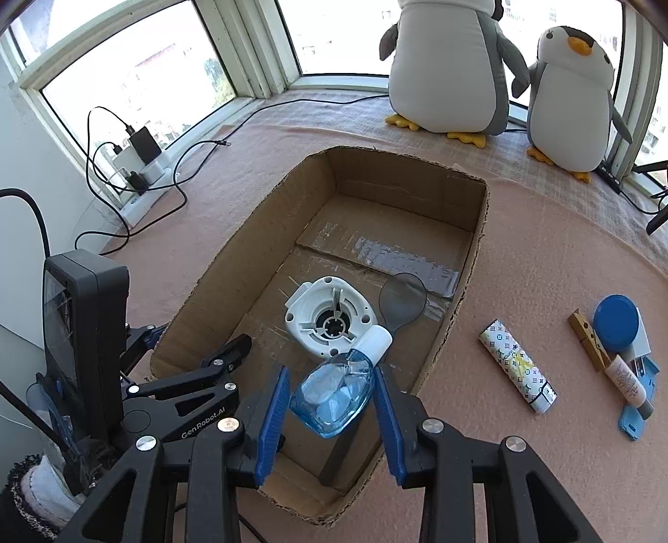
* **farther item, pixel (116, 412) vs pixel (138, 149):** Pixel (138, 149)
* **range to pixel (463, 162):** 12.1 inches
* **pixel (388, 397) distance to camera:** 3.6 inches
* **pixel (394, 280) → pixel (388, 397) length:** 5.7 inches
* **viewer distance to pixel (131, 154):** 14.6 inches
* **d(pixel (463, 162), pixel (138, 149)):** 20.1 inches
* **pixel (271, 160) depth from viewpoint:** 15.1 inches
